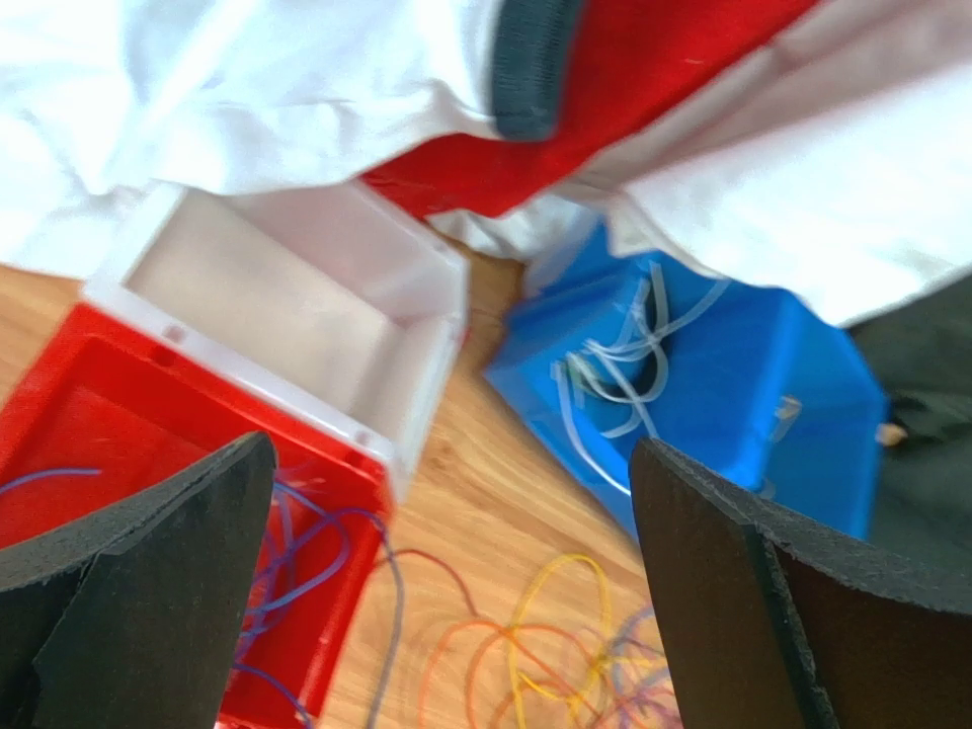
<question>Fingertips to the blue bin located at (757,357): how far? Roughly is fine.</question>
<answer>Around 38 cm</answer>
